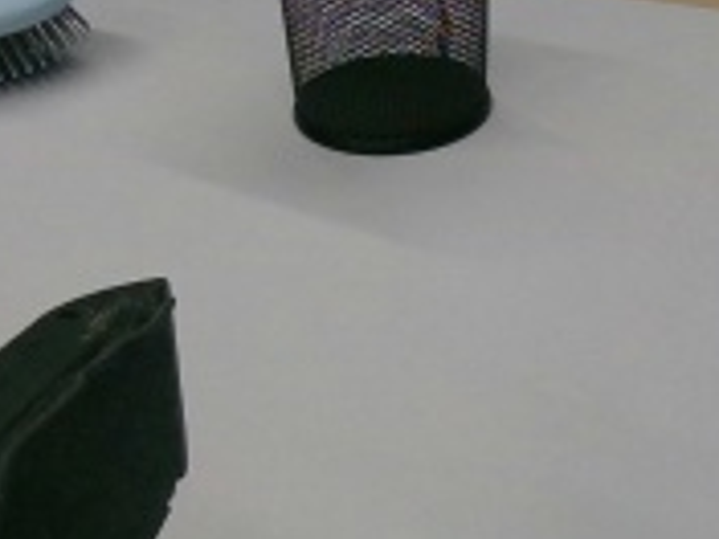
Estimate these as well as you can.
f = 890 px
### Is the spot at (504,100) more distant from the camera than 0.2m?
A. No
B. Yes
B

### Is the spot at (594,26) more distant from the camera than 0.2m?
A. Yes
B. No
A

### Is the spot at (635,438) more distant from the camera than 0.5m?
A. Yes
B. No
B

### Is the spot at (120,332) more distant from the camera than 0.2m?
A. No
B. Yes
A

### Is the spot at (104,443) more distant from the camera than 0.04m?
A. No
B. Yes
B

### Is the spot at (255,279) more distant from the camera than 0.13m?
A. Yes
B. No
A

